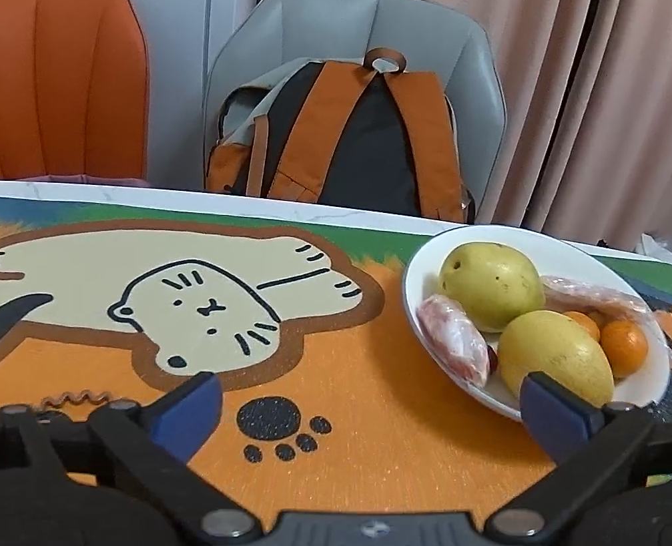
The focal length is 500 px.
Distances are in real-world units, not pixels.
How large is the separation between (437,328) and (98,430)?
0.731 ft

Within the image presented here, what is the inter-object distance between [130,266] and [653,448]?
0.364m

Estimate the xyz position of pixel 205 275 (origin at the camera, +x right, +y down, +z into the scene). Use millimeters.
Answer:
(-99, 2, 369)

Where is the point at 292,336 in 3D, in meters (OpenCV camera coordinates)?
(-0.029, 0.042, 0.333)

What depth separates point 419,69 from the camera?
0.737 metres

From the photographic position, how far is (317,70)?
69.7 cm

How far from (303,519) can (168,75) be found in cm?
102.4

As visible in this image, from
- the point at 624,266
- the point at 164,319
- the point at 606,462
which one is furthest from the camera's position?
the point at 624,266

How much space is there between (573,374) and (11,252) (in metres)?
0.426

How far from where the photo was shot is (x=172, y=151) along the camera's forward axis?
101.5 cm

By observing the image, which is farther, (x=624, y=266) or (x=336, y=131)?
(x=336, y=131)

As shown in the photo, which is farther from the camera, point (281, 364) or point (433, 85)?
point (433, 85)

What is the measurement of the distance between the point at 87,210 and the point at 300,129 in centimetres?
32.8

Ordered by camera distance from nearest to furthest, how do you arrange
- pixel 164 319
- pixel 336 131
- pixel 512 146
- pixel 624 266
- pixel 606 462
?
1. pixel 606 462
2. pixel 164 319
3. pixel 624 266
4. pixel 336 131
5. pixel 512 146

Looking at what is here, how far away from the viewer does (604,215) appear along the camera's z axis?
1690 millimetres

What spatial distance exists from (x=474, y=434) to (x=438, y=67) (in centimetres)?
61.6

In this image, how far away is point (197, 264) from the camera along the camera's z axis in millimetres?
377

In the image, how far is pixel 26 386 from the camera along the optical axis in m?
0.263

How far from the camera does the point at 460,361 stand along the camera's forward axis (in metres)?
0.263

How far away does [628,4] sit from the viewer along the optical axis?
3.820 feet

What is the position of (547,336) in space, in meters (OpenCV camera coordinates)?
(0.123, 0.037, 0.269)

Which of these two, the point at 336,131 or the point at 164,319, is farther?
the point at 336,131

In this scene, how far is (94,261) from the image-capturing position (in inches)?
14.24
